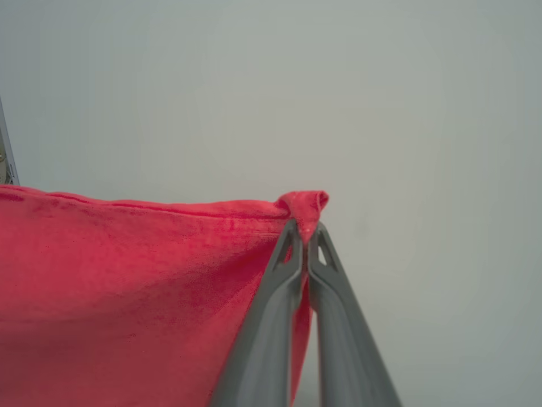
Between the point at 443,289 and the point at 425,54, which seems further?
the point at 443,289

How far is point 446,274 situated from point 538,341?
0.573 feet

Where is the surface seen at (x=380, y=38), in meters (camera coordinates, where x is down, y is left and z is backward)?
(-0.193, -0.128, -0.315)

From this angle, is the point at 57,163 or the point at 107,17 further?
the point at 57,163

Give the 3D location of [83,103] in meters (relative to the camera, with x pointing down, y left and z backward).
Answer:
(-0.179, 0.338, -0.522)

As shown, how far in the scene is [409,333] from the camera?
0.445m

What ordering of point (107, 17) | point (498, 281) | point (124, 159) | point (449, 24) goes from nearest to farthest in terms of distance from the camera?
point (449, 24), point (498, 281), point (107, 17), point (124, 159)

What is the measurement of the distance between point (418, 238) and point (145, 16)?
51.2 centimetres

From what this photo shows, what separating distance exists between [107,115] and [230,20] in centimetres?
28.4

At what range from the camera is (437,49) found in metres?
0.297

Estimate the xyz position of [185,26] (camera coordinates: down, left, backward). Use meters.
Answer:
(-0.249, 0.121, -0.398)

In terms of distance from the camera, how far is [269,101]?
1.288ft

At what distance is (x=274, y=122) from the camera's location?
1.311 feet

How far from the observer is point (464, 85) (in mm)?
298

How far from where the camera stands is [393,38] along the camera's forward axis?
0.310m

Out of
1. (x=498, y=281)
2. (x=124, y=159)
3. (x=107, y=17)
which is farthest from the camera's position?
(x=124, y=159)

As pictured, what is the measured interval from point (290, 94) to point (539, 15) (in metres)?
0.298

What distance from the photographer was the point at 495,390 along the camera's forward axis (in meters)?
0.425

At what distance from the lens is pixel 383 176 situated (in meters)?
0.370

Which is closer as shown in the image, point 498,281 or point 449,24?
point 449,24

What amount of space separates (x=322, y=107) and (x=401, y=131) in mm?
107

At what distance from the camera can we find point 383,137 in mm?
352

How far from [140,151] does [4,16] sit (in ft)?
1.202
